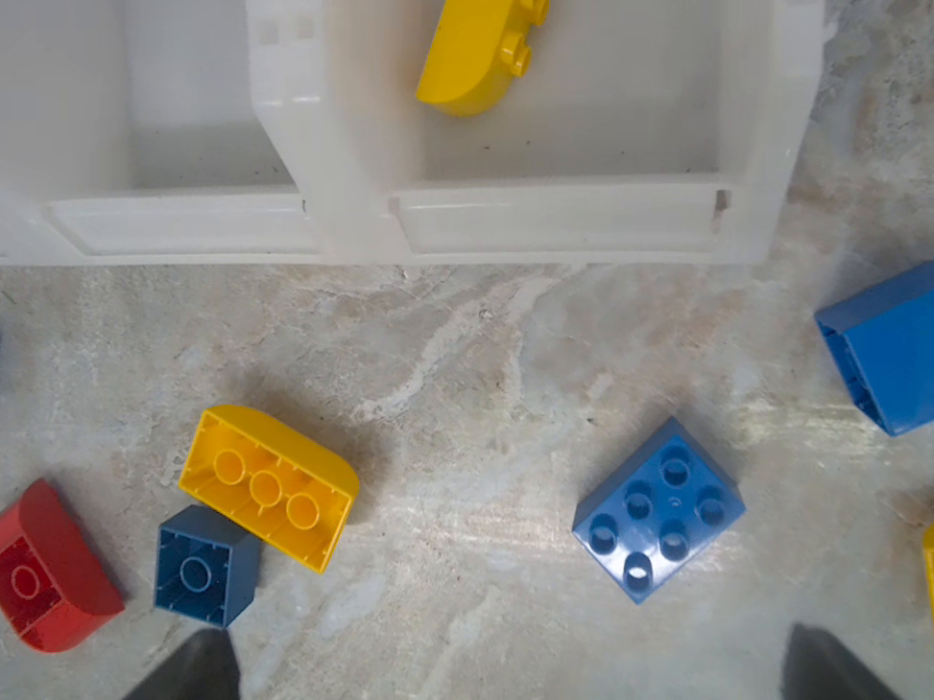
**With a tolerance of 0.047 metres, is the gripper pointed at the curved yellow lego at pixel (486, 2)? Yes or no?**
No.

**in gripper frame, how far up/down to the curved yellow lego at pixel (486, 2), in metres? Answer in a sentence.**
For the arm to point straight at the curved yellow lego at pixel (486, 2), its up/down shift in the gripper's frame is 0.076 metres up.

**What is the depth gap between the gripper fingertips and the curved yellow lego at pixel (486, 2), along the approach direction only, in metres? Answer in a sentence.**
The axial distance from the jaws to the curved yellow lego at pixel (486, 2) is 0.142 metres.

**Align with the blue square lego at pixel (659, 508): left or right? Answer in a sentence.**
To bring the tool in line with the blue square lego at pixel (659, 508), nudge it right.

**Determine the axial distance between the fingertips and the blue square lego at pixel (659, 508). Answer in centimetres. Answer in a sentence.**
To be level with the blue square lego at pixel (659, 508), the gripper must still advance 9.8 centimetres.

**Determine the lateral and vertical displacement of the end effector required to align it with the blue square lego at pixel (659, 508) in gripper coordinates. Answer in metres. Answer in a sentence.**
The alignment correction needed for the blue square lego at pixel (659, 508) in gripper coordinates is 0.043 metres right and 0.064 metres down.

